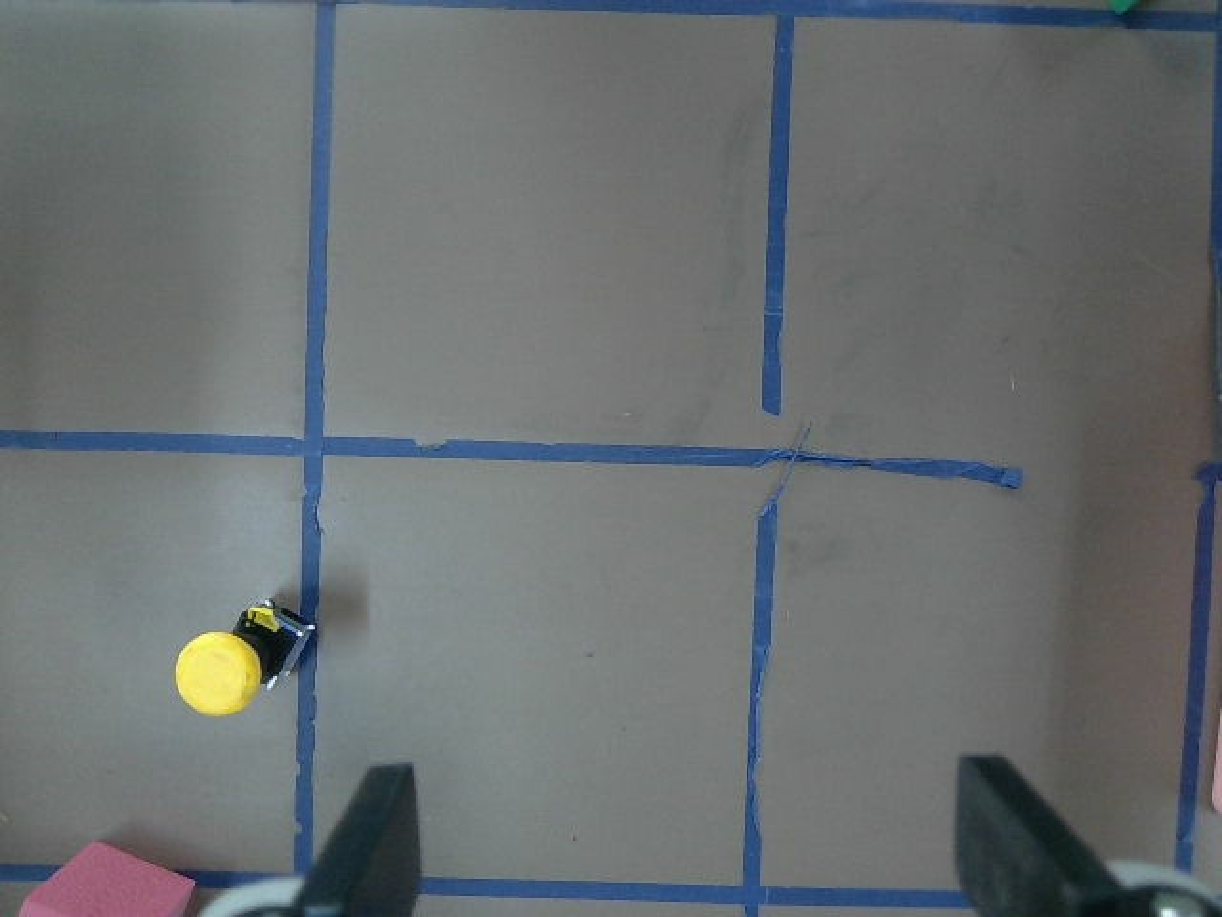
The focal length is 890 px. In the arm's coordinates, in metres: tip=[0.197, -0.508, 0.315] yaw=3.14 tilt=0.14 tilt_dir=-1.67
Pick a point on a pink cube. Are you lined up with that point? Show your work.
Pink cube: pixel (104, 879)
Where the gripper would land: (636, 587)
Error right in the picture ≈ -0.269 m
Error up in the picture ≈ -0.134 m
Picture right, in the arm's axes = (cos(yaw), sin(yaw)) = (cos(3.14), sin(3.14)) = (-1.000, 0.002)
Picture up, in the arm's axes = (-sin(yaw), cos(yaw)) = (-0.002, -1.000)
Move = error right × picture right + error up × picture up = -0.269 × (-1.000, 0.002) + (-0.134) × (-0.002, -1.000) = (0.269, 0.133) m
Target = tip + move = (0.197, -0.508) + (0.269, 0.133) = (0.466, -0.375) m
Distance to move = √(0.269² + 0.133²) = 0.300 m
Lined up (within 0.02 m)? 0.300 ≥ 0.02, so no
